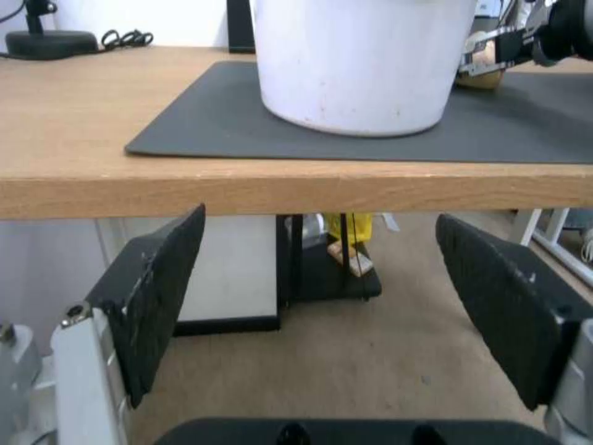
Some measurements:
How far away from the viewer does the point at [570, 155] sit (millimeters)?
Around 271 mm
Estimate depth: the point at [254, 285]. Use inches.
Around 42.3 in
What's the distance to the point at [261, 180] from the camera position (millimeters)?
Around 227 mm
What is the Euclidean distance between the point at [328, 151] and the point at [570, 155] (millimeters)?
Around 225 mm
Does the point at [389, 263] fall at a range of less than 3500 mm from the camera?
Yes
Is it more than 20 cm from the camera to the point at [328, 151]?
Yes
